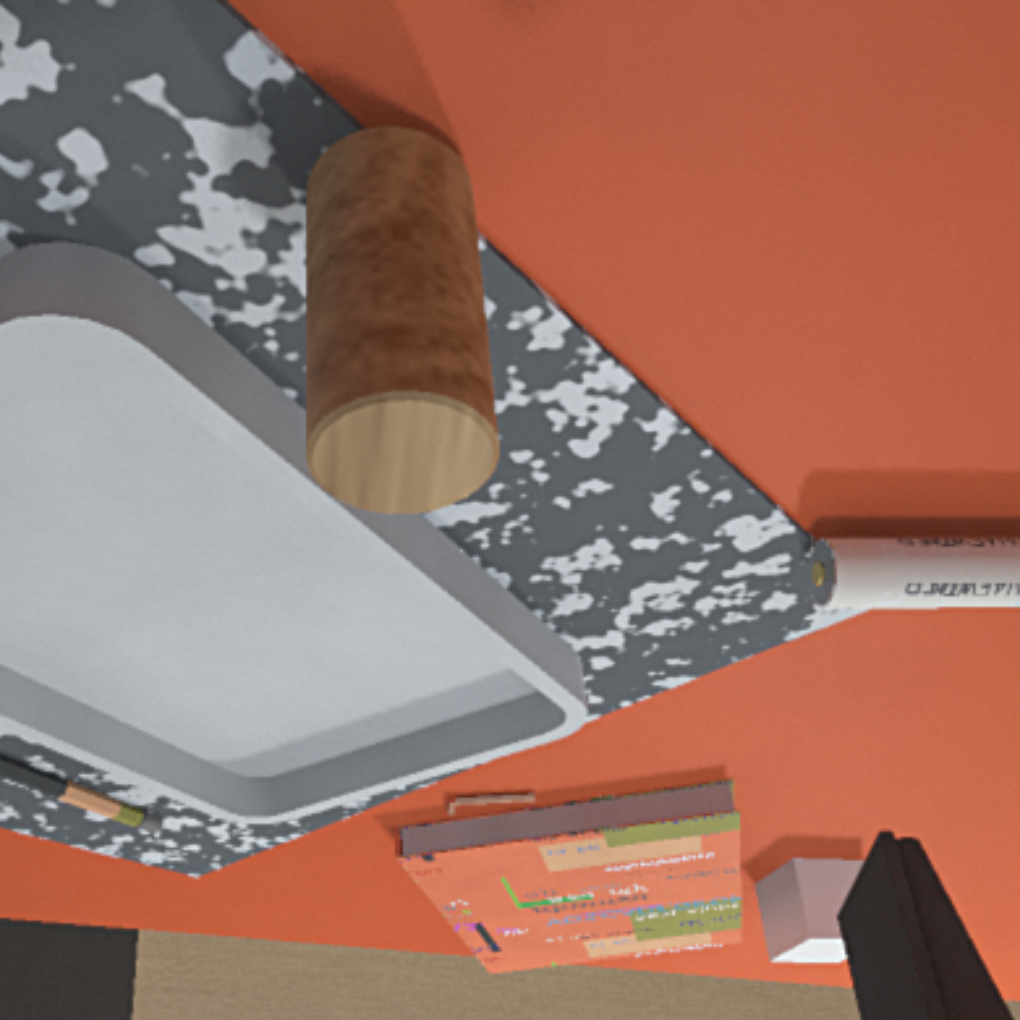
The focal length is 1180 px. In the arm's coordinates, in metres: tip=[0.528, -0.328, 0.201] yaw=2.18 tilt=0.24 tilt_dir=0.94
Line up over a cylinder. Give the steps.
Cylinder: pixel (396, 325)
Spot straight below the gripper: (349, 87)
Offset right in the picture ≈ 0.005 m
Offset up in the picture ≈ -0.005 m
Picture right, in the arm's axes = (cos(yaw), sin(yaw)) = (cos(2.18), sin(2.18)) = (-0.572, 0.820)
Picture up, in the arm's axes = (-sin(yaw), cos(yaw)) = (-0.820, -0.572)
Move = offset right · picture right + offset up · picture up = 0.005 · (-0.572, 0.820) + (-0.005) · (-0.820, -0.572) = (0.001, 0.007) m
Target = tip + move = (0.528, -0.328) + (0.001, 0.007) = (0.529, -0.321) m
Length of the move = √(0.001² + 0.007²) = 0.007 m
Lined up already (within 0.02 m)? 0.007 < 0.02, so yes
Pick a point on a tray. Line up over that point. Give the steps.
Tray: pixel (108, 553)
Spot straight below the gripper: (349, 87)
Offset right in the picture ≈ -0.066 m
Offset up in the picture ≈ -0.122 m
Picture right, in the arm's axes = (cos(yaw), sin(yaw)) = (cos(2.18), sin(2.18)) = (-0.572, 0.820)
Picture up, in the arm's axes = (-sin(yaw), cos(yaw)) = (-0.820, -0.572)
Move = offset right · picture right + offset up · picture up = -0.066 · (-0.572, 0.820) + (-0.122) · (-0.820, -0.572) = (0.138, 0.016) m
Target = tip + move = (0.528, -0.328) + (0.138, 0.016) = (0.666, -0.312) m
Length of the move = √(0.138² + 0.016²) = 0.139 m
Lined up already (within 0.02 m)? 0.139 ≥ 0.02, so no
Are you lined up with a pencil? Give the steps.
Pencil: pixel (37, 780)
Spot straight below the gripper: (349, 87)
Offset right in the picture ≈ -0.118 m
Offset up in the picture ≈ -0.250 m
Picture right, in the arm's axes = (cos(yaw), sin(yaw)) = (cos(2.18), sin(2.18)) = (-0.572, 0.820)
Picture up, in the arm's axes = (-sin(yaw), cos(yaw)) = (-0.820, -0.572)
Move = offset right · picture right + offset up · picture up = -0.118 · (-0.572, 0.820) + (-0.250) · (-0.820, -0.572) = (0.272, 0.046) m
Target = tip + move = (0.528, -0.328) + (0.272, 0.046) = (0.800, -0.282) m
Length of the move = √(0.272² + 0.046²) = 0.276 m
Lined up (within 0.02 m)? 0.276 ≥ 0.02, so no
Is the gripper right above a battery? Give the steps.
Battery: pixel (937, 574)
Spot straight below the gripper: (349, 87)
Offset right in the picture ≈ 0.143 m
Offset up in the picture ≈ -0.129 m
Picture right, in the arm's axes = (cos(yaw), sin(yaw)) = (cos(2.18), sin(2.18)) = (-0.572, 0.820)
Picture up, in the arm's axes = (-sin(yaw), cos(yaw)) = (-0.820, -0.572)
Move = offset right · picture right + offset up · picture up = 0.143 · (-0.572, 0.820) + (-0.129) · (-0.820, -0.572) = (0.024, 0.191) m
Target = tip + move = (0.528, -0.328) + (0.024, 0.191) = (0.552, -0.137) m
Length of the move = √(0.024² + 0.191²) = 0.193 m
Lined up (within 0.02 m)? 0.193 ≥ 0.02, so no
